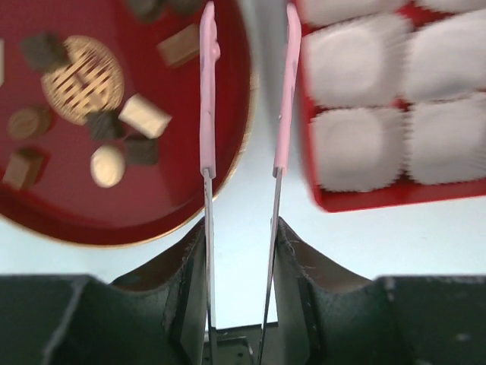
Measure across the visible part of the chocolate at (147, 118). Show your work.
Physical size ≈ 3.7 cm
Edges: (125, 104), (164, 129)
Apparent size = √((164 − 125)² + (129 − 104)²) = 46 px
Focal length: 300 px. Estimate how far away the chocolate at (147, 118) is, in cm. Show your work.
Distance = focal length × physical size / apparent size = 300 × 3.7 / 46 = 24.1 cm
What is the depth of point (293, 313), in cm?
8.3
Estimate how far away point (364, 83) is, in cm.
23.5
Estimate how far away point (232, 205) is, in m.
0.291
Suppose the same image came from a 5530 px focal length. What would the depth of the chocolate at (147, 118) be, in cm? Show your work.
Distance = focal length × physical size / apparent size = 5530 × 3.7 / 46 = 444.8 cm
